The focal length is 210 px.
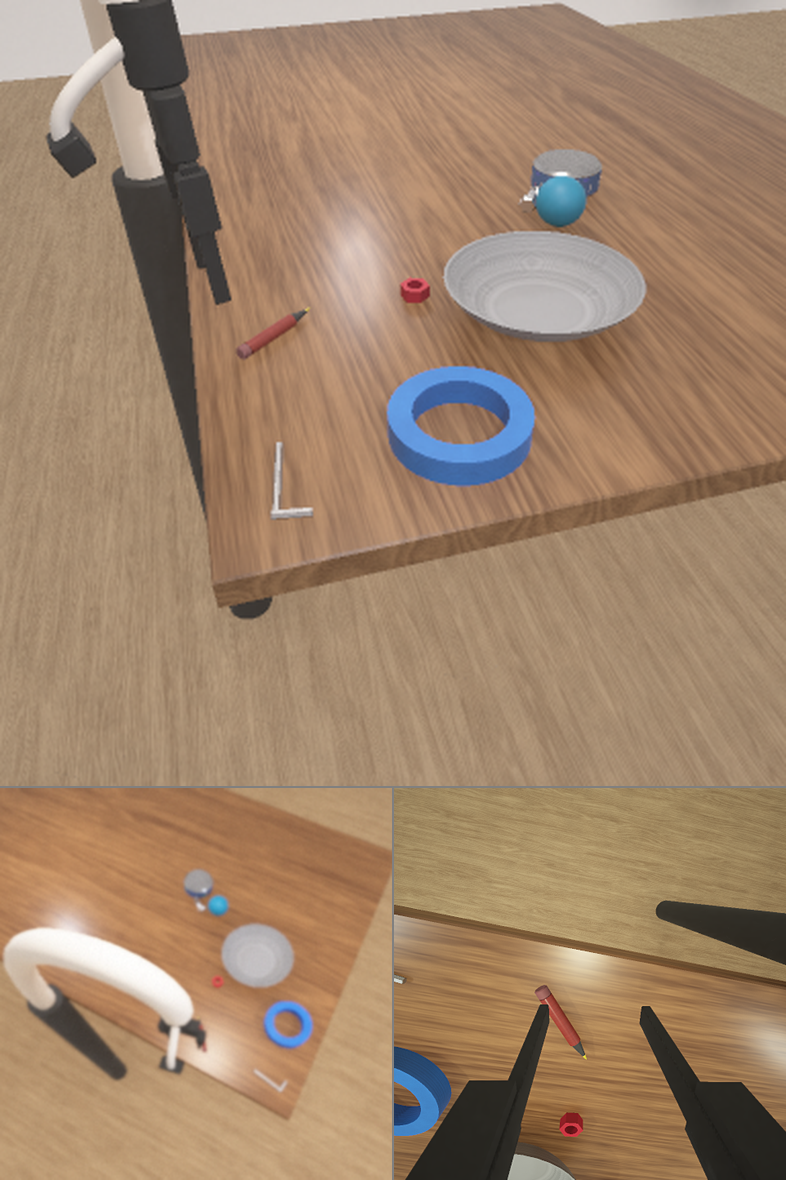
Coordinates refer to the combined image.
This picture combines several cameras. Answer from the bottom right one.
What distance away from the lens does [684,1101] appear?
0.09m

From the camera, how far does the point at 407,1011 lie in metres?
0.21

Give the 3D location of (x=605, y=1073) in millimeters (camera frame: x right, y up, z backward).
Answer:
(18, -103, -245)

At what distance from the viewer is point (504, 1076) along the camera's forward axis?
9.62 inches

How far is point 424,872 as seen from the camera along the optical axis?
0.97m

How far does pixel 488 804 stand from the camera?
2.894 ft

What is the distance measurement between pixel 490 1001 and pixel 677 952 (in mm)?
1111

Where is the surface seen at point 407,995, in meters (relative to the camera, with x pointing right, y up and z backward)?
(-0.176, -0.012, -0.202)

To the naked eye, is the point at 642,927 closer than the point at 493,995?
No

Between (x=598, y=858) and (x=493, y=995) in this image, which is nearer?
(x=493, y=995)

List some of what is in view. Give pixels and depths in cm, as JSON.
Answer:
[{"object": "marker", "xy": [560, 1018], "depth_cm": 20.0}, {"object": "bowl", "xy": [537, 1168], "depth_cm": 31.1}, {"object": "nut", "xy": [571, 1121], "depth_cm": 26.0}]

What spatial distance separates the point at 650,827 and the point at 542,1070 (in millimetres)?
1080

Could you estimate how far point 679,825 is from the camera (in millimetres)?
926

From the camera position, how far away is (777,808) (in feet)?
2.98

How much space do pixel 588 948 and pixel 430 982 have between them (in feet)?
0.50

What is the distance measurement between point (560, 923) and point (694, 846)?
2.274 ft

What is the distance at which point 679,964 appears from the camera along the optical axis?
0.670 feet

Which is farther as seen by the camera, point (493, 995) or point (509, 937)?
point (493, 995)
